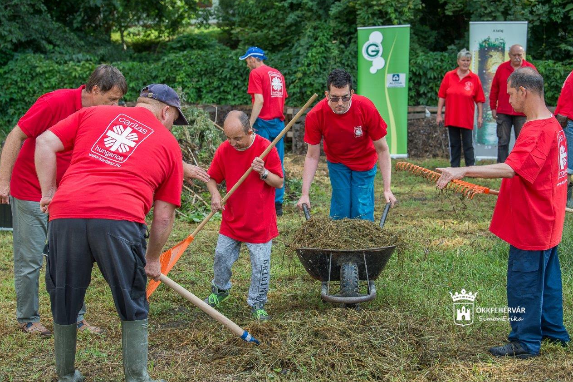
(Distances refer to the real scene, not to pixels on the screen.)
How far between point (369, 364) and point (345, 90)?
211 cm

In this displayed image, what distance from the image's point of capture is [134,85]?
14.4m

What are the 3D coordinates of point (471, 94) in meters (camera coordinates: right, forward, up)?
(3.00, 9.44, 1.56)

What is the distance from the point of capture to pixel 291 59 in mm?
13829

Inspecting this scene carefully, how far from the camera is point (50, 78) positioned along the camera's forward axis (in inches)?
571

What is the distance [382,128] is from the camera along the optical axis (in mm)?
4746

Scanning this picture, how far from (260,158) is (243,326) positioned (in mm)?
1217

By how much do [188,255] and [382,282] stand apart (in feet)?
7.07

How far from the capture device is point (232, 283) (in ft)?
17.1

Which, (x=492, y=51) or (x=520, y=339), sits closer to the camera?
(x=520, y=339)

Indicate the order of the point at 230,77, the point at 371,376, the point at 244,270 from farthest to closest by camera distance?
the point at 230,77, the point at 244,270, the point at 371,376

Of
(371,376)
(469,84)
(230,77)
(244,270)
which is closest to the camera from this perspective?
(371,376)

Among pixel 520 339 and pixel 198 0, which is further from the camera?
pixel 198 0

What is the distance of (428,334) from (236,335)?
49.6 inches

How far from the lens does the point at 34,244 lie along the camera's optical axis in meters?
4.08

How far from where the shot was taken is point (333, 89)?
4.55 m

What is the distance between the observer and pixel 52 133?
304 centimetres

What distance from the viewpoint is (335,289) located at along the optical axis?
189 inches

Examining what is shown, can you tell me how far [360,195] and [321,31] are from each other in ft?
30.3

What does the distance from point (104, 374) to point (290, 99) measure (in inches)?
406

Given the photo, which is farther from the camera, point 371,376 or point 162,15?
point 162,15

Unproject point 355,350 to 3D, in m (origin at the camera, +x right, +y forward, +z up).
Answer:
(0.42, 3.52, -0.97)

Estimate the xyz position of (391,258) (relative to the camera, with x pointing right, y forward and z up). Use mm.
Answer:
(1025, 5675, -658)
